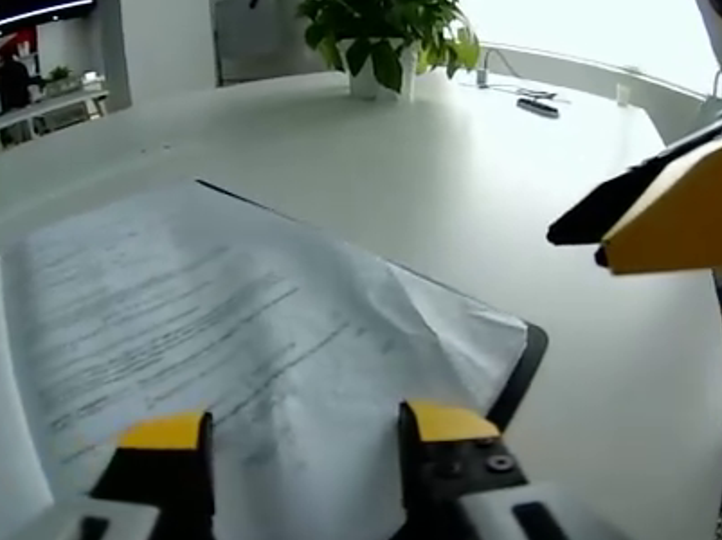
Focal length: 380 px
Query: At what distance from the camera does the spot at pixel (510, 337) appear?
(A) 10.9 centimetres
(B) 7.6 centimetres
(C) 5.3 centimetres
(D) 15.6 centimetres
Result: (D) 15.6 centimetres
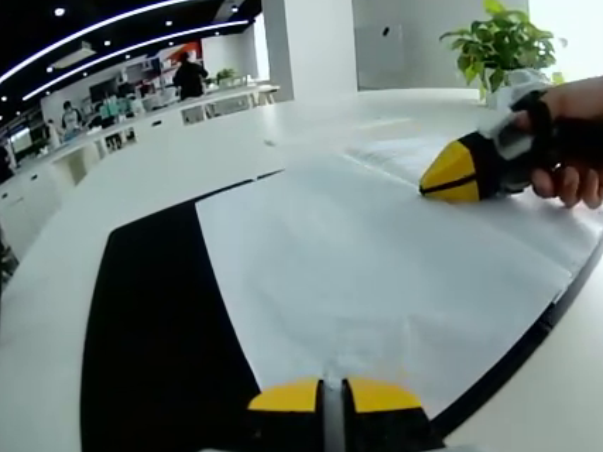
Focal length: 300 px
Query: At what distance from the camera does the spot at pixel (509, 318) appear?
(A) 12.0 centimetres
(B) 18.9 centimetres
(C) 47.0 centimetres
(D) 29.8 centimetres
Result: (A) 12.0 centimetres
